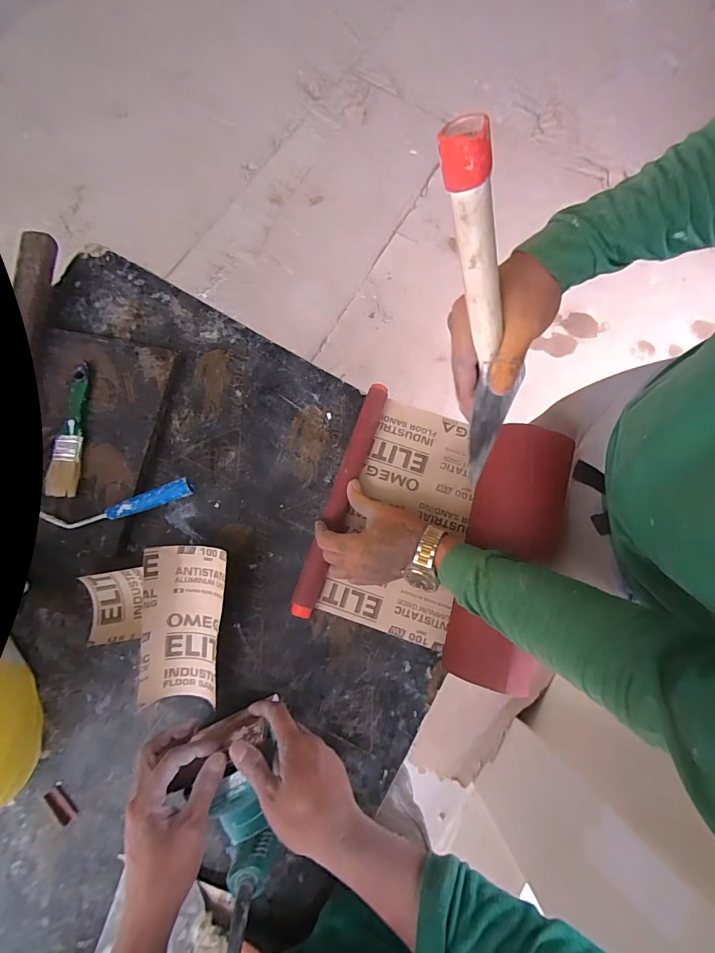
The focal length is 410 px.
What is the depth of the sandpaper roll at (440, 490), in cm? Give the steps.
Opposite edges: (531, 425), (443, 672)
Physical size across the line of sight ≈ 33.2 cm
Size in pixels = √((531 - 443)² + (672 - 425)²) = 262 px
Distance = focal length × physical size / size in pixels = 410 × 33.2 / 262 = 52.0 cm
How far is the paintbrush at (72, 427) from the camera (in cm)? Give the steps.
Opposite edges: (87, 365), (58, 498)
Physical size across the line of sight ≈ 18.6 cm
Size in pixels = √((87 - 58)² + (498 - 365)²) = 136 px
Distance = focal length × physical size / size in pixels = 410 × 18.6 / 136 = 56.1 cm
